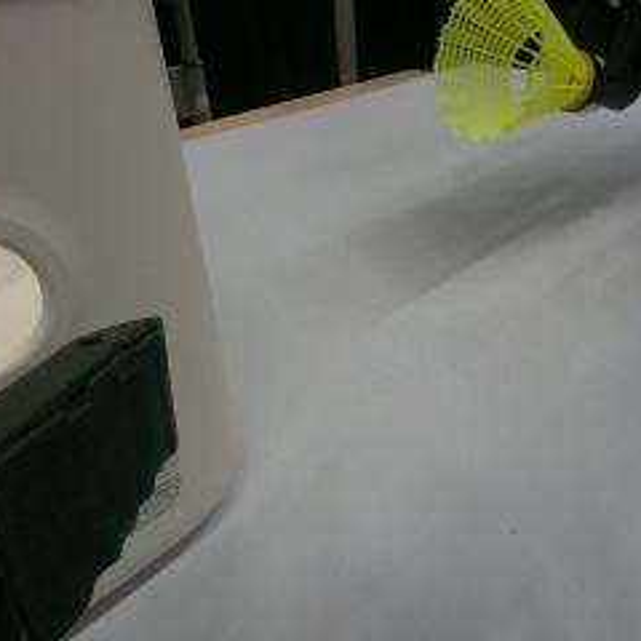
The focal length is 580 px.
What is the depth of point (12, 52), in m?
0.097
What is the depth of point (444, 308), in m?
0.278
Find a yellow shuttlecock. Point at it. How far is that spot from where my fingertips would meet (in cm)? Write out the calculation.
Where the fingertips would meet: at (452, 359), depth ~ 11.4 cm
Yellow shuttlecock: at (514, 73), depth ~ 25.7 cm
Forward = object depth - fingertip depth = 25.7 - 11.4 = 14.3 cm
Right of the fingertips ~ 4.0 cm
Down from the fingertips ~ -11.8 cm
Distance = sqrt(forward**2 + right**2 + down**2) = sqrt(14.3**2 + 4.0**2 + (-11.8)**2) = 19.0 cm
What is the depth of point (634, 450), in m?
0.206
